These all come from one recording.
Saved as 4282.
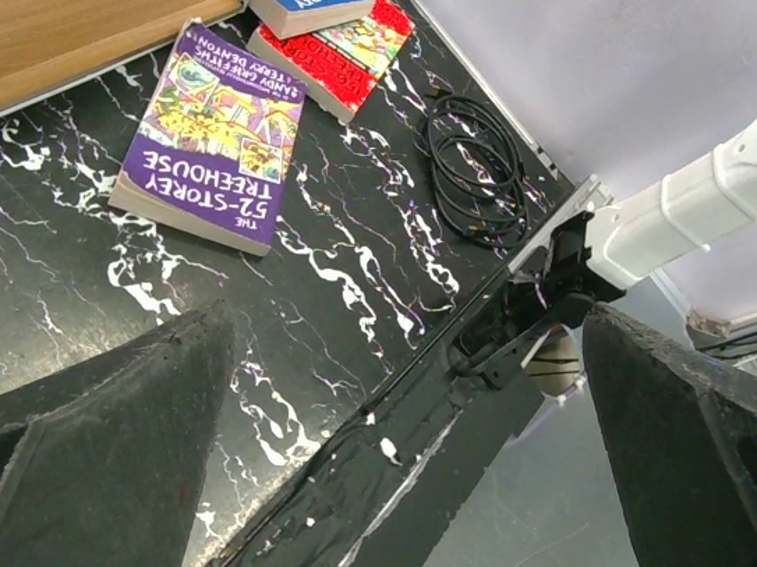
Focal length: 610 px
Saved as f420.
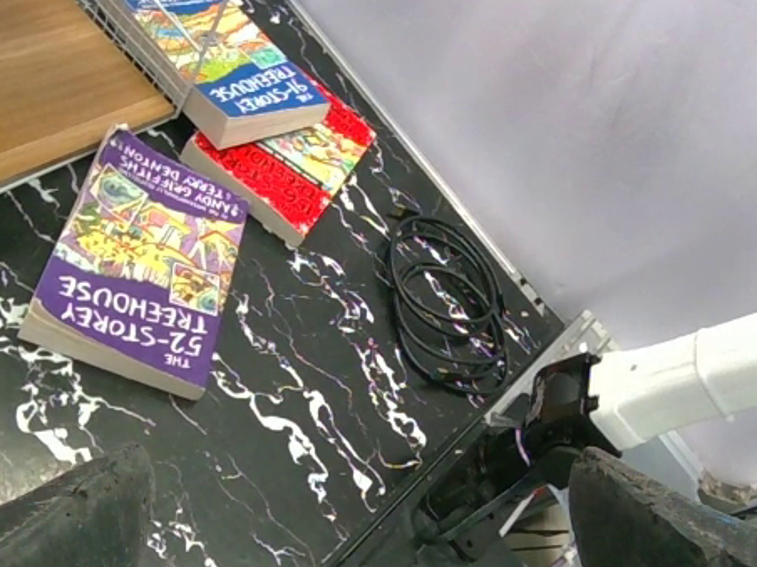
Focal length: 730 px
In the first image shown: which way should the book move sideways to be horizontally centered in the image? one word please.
right
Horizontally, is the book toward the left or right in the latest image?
left
